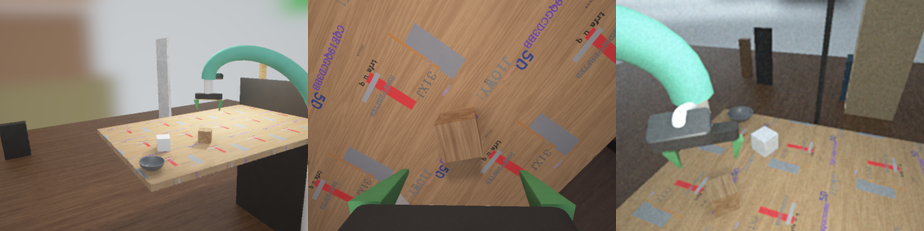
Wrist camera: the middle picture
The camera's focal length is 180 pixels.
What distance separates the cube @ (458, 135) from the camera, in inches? 10.0 inches.
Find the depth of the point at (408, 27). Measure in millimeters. 272 millimeters.
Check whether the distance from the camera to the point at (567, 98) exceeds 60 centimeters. No.
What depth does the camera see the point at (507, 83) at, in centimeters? 28.9 centimeters.
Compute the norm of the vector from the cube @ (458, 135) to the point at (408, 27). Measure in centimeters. 17.9 centimeters.
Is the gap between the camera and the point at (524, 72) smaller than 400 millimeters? Yes.
